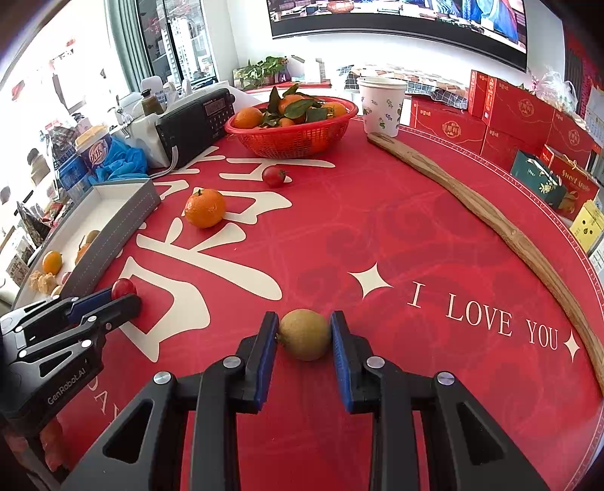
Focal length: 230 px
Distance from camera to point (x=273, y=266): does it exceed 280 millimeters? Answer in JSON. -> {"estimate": false}
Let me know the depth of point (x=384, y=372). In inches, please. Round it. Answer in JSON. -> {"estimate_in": 3}
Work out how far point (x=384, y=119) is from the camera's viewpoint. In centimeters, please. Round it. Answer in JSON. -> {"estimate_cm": 26}
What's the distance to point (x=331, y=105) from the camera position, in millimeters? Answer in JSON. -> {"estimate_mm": 225}
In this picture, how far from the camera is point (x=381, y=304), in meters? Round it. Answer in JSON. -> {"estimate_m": 0.13}
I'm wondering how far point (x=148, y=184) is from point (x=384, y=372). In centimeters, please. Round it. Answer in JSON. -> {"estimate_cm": 28}
